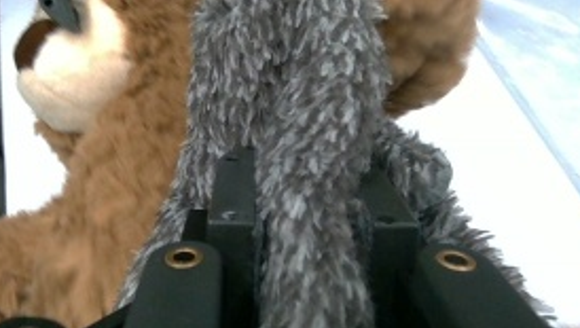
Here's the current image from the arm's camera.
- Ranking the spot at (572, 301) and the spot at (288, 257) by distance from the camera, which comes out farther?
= spot at (572, 301)
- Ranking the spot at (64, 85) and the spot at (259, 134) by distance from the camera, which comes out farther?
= spot at (64, 85)
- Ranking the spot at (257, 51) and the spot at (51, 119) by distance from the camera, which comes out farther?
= spot at (51, 119)
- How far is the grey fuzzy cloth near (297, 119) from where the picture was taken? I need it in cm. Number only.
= 8.7
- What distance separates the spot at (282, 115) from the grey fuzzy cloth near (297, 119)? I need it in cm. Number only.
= 0.5
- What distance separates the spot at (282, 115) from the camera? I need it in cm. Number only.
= 9.2
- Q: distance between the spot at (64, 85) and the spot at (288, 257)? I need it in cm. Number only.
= 15.8
